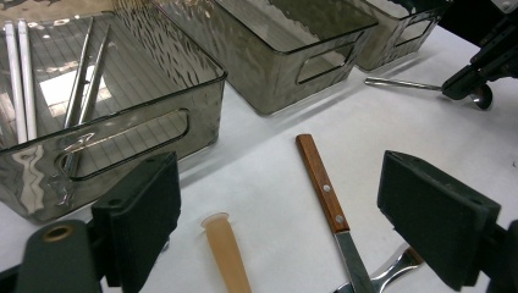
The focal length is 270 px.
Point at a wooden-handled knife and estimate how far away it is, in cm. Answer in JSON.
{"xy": [358, 276], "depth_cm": 18.7}
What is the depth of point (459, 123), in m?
0.33
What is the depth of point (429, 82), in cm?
37.6
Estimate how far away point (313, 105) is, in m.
0.30
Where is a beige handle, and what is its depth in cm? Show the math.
Position in the image: (216, 225)
Opposite edges: (215, 258), (238, 251)
Apparent size = √((238 − 215)² + (258 − 251)²) = 24 px
Real size ≈ 1.6 cm
Distance from the camera = focal length × real size ÷ apparent size = 270 × 1.6 ÷ 24 = 18.0 cm
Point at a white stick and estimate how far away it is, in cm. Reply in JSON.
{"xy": [15, 51], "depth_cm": 27.1}
